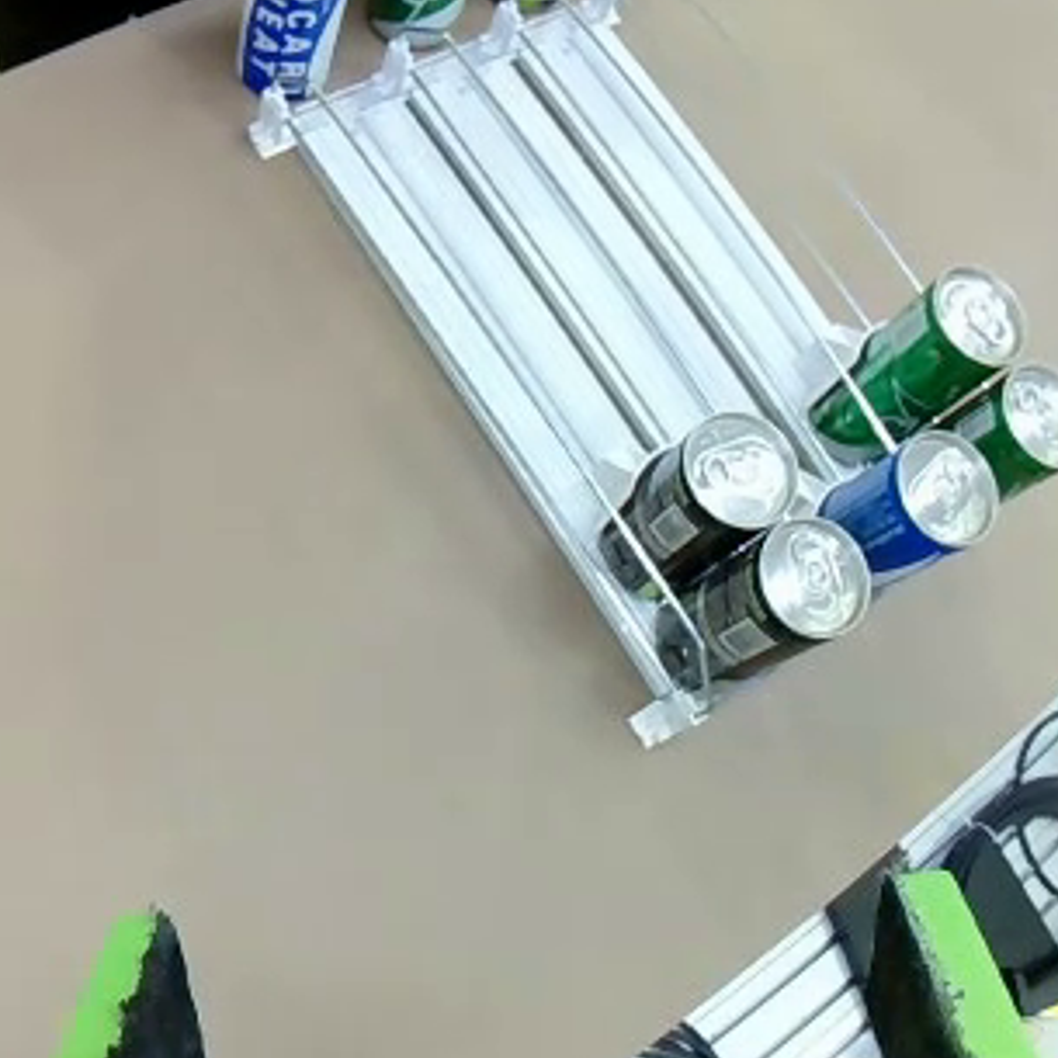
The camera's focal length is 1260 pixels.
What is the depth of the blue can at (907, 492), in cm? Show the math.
Physical size ≈ 4.7 cm
Edge pixels: (885, 458), (945, 552)
Apparent size = sqrt((945 - 885)^2 + (552 - 458)^2) = 112 px
Depth = focal length * physical size / apparent size = 1260 * 4.7 / 112 = 52.9 cm
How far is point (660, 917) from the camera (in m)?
0.576
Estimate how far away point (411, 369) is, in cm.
62.1
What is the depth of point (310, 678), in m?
0.571
